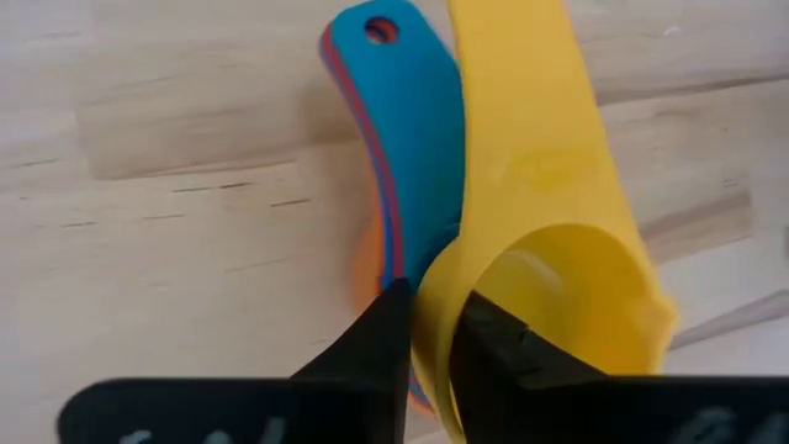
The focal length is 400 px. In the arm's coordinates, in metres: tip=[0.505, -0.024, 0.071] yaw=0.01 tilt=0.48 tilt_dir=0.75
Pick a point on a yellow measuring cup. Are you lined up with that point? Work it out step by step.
Yellow measuring cup: at (546, 252)
Going straight down, the gripper lands at: (358, 260)
Gap right in the image ≈ 0.032 m
Gap up in the image ≈ 0.011 m
Image right, in the arm's axes = (cos(yaw), sin(yaw)) = (cos(0.01), sin(0.01)) = (1.000, 0.010)
Image up, in the arm's axes = (-sin(yaw), cos(yaw)) = (-0.010, 1.000)
Move = gap right × image right + gap up × image up = 0.032 × (1.000, 0.010) + 0.011 × (-0.010, 1.000) = (0.032, 0.011) m
Goal = tip + move = (0.505, -0.024) + (0.032, 0.011) = (0.537, -0.013) m
Distance to move = √(0.032² + 0.011²) = 0.034 m
Lined up (within 0.02 m)? 0.034 ≥ 0.02, so no
